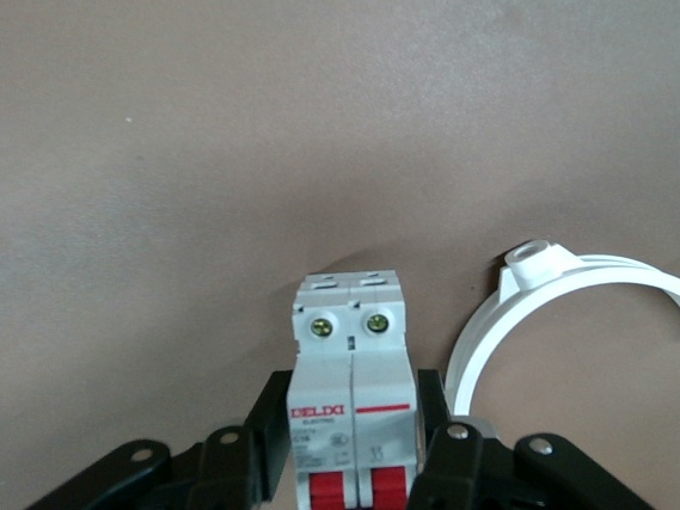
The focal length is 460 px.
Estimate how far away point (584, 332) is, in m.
0.20
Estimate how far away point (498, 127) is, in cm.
17.6
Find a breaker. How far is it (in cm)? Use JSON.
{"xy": [351, 397], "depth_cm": 12.9}
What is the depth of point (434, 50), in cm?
16.9
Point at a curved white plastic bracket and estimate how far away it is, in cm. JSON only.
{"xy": [543, 271], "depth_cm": 17.2}
